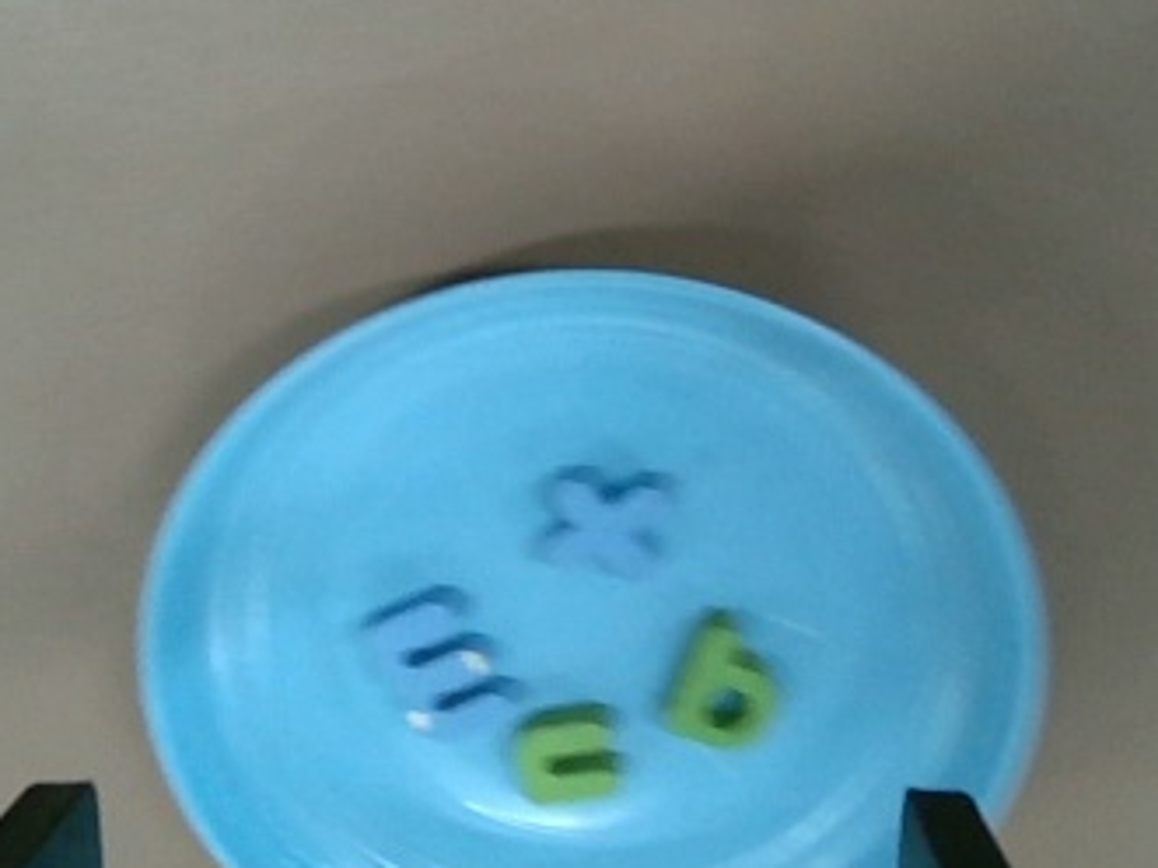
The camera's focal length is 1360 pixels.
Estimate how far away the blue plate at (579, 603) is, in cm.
30.0
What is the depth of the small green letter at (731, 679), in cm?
34.0
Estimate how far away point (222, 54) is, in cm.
28.1
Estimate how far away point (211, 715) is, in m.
0.320
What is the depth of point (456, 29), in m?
0.279
